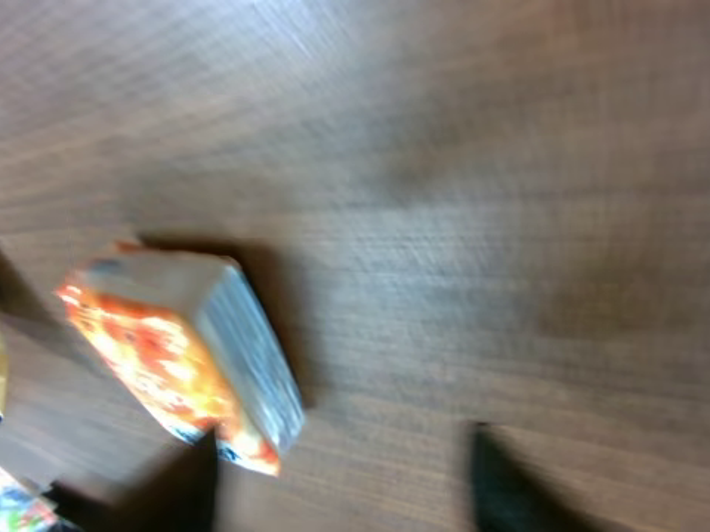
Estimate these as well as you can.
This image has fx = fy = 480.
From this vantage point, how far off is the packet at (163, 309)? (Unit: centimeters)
About 11.2 cm

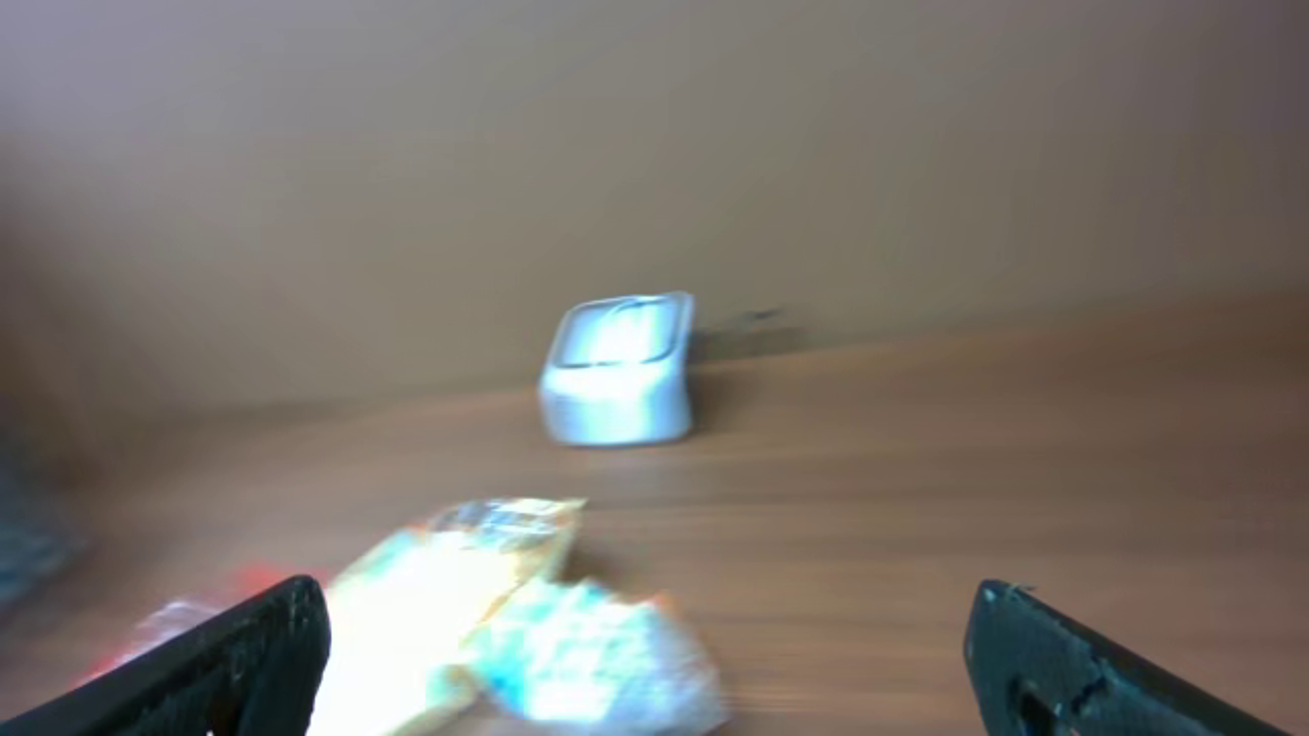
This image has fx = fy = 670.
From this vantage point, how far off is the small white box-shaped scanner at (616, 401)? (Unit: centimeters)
About 53.9 cm

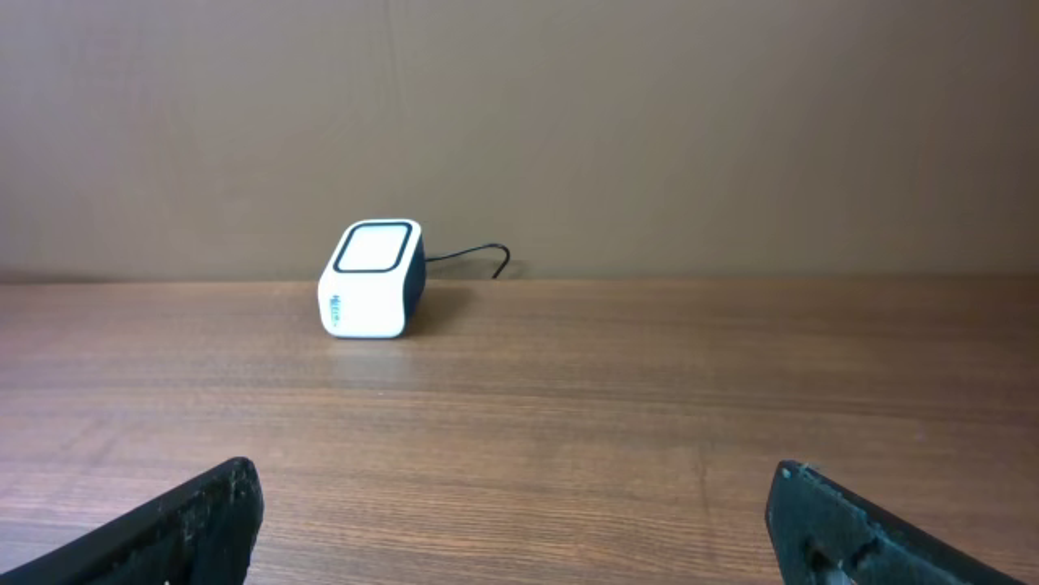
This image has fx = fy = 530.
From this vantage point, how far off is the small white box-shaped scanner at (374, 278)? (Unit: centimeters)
About 51.4 cm

